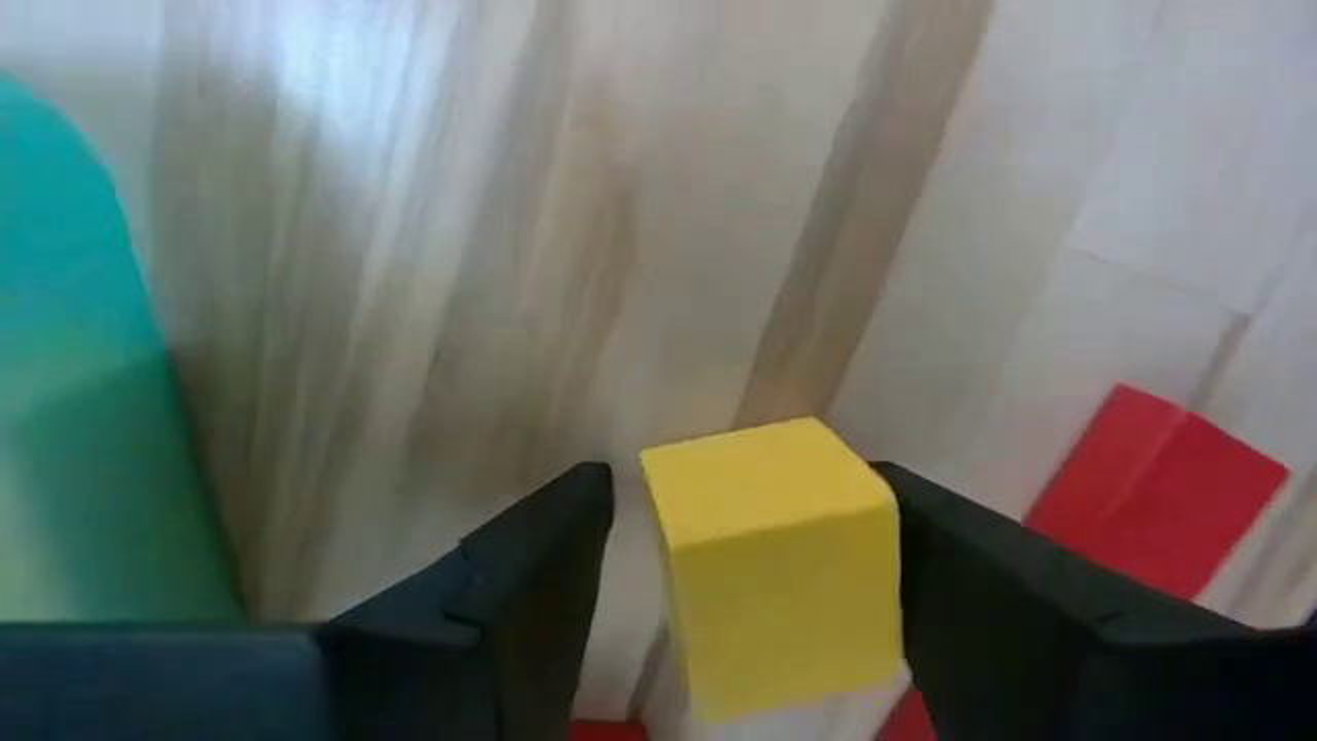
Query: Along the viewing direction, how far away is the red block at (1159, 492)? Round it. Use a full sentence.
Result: Relative to the camera, the red block at (1159, 492) sits at a depth of 11cm.
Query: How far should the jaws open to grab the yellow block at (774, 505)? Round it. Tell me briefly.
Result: The yellow block at (774, 505) is approximately 3cm in width.
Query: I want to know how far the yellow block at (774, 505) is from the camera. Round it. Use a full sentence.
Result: Relative to the camera, the yellow block at (774, 505) sits at a depth of 8cm.
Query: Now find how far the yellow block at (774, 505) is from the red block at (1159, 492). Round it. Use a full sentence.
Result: The real-world distance between the red block at (1159, 492) and the yellow block at (774, 505) is approximately 8cm.
